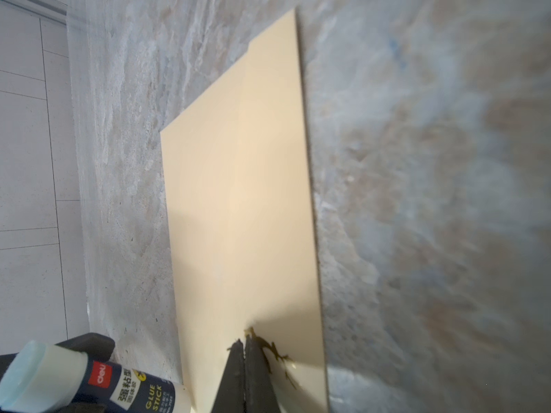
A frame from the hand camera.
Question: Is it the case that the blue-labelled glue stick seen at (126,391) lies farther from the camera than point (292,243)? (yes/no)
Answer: Yes.

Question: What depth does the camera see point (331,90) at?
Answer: 7.1 centimeters.

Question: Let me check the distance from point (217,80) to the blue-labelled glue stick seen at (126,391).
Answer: 14.8 centimeters.

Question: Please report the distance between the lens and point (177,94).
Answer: 13.4 centimeters.

